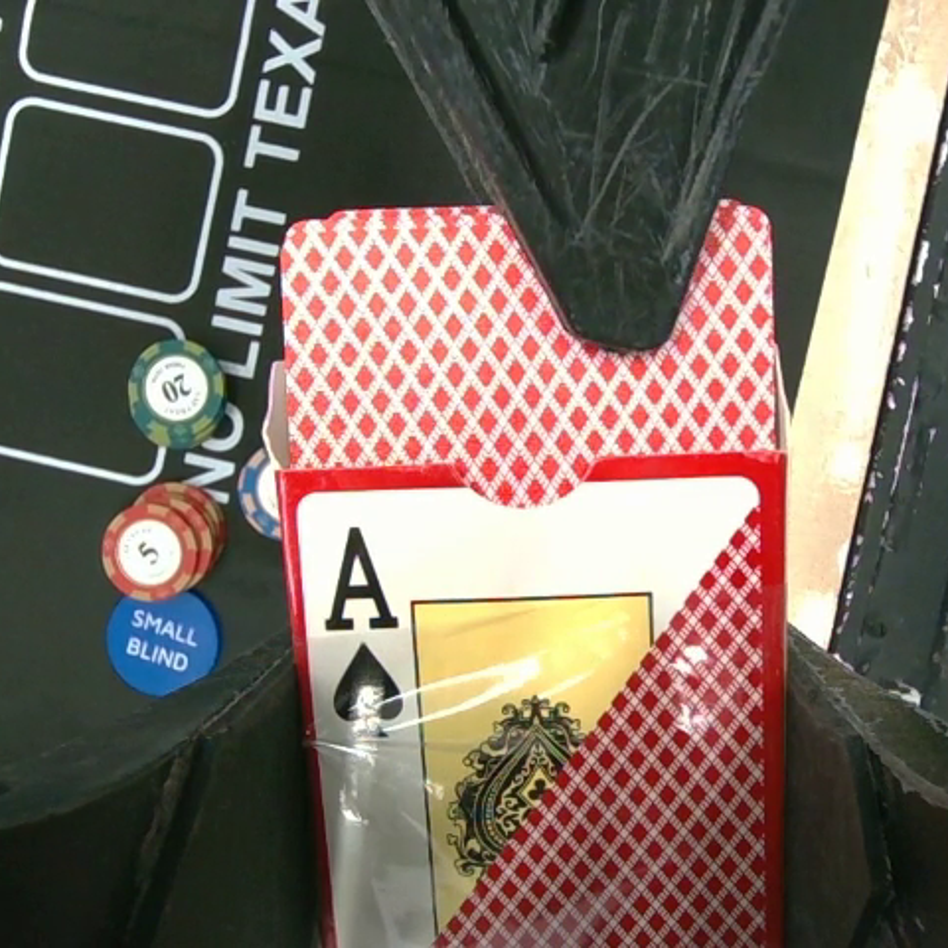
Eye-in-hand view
Quick check: the green chip near (x=178, y=384) wider than 64 millimetres? Write 1 for yes and 0 for no. Answer: 0
Give me the range from the camera to the blue button near (x=160, y=632). Tell me briefly. Answer: It's roughly 357 millimetres from the lens.
If I'm looking through this camera, how far away is the green chip near (x=178, y=384)? Tell me briefly. Answer: About 343 millimetres from the camera.
